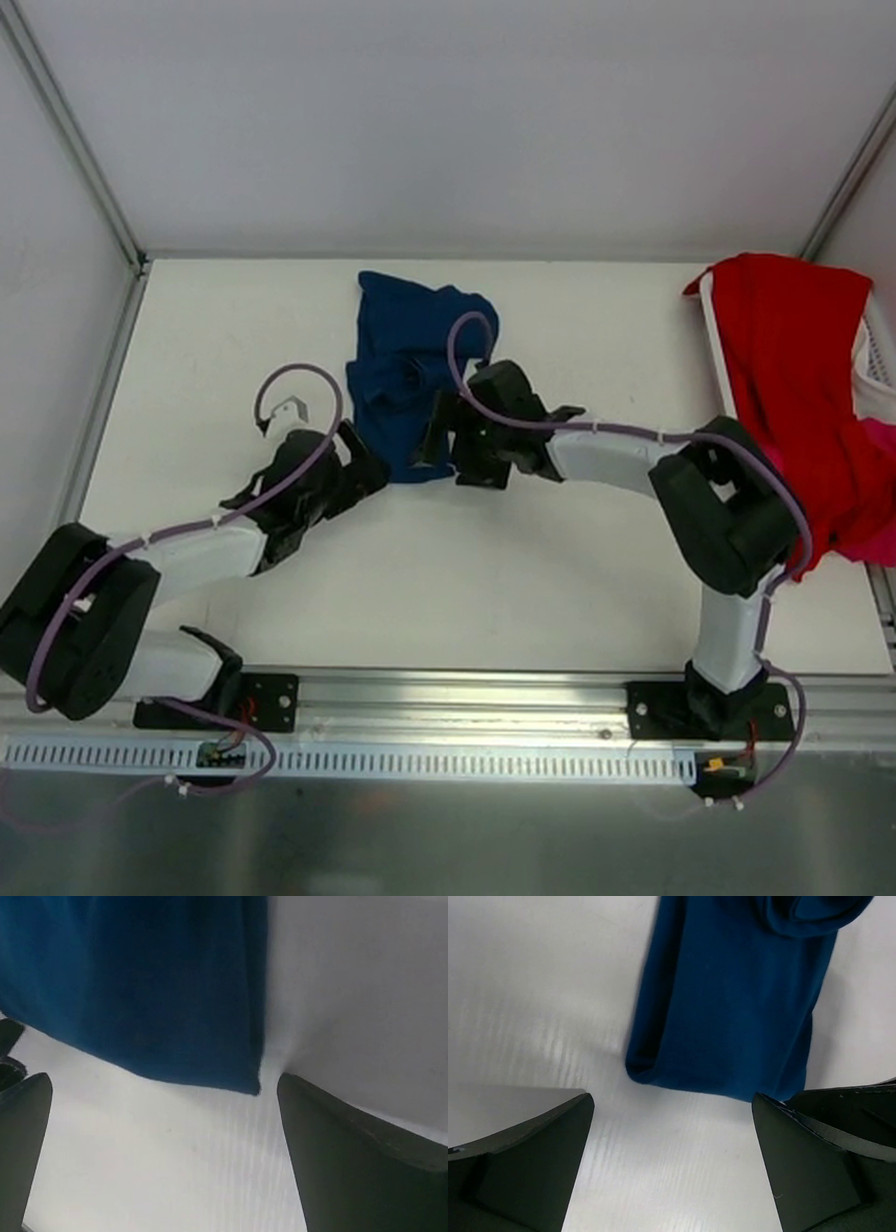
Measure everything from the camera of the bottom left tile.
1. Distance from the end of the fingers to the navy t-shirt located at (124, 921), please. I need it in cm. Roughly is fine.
6 cm
